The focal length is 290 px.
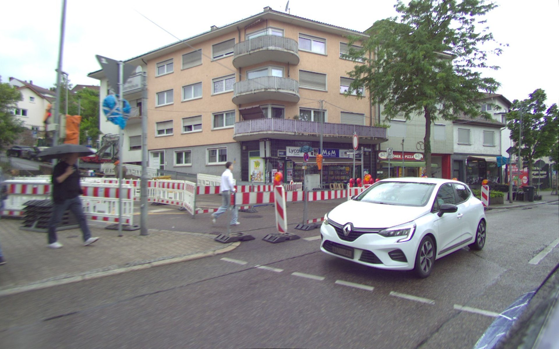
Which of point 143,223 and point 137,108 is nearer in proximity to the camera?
point 143,223

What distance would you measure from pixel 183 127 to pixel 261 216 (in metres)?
18.5

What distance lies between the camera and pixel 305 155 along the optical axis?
60.7 ft

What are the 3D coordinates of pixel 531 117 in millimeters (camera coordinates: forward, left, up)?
(20502, -18122, 3649)

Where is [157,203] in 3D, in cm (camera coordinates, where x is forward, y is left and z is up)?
(1241, 507, -135)

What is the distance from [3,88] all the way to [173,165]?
15547mm

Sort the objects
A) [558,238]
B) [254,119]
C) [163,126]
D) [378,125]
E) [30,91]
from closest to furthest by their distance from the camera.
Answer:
[558,238] → [254,119] → [378,125] → [163,126] → [30,91]

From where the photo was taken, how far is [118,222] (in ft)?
22.0

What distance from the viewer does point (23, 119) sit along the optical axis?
5315cm

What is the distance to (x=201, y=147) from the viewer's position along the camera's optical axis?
79.8 ft

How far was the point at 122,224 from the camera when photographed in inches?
281

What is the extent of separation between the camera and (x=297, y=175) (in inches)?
922

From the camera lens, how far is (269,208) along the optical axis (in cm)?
1215

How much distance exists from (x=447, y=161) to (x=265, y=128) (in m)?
19.7

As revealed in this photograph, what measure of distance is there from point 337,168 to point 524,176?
2301 centimetres

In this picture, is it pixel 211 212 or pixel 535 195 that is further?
pixel 535 195

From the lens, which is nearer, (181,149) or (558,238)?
(558,238)

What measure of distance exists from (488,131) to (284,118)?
24.2m

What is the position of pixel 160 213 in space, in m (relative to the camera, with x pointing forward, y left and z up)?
(9.75, 3.88, -1.37)

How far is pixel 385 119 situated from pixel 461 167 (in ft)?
45.4

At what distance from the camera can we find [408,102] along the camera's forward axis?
52.6 ft

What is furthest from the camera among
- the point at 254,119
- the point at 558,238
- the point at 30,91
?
the point at 30,91

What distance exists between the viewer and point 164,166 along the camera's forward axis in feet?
87.6
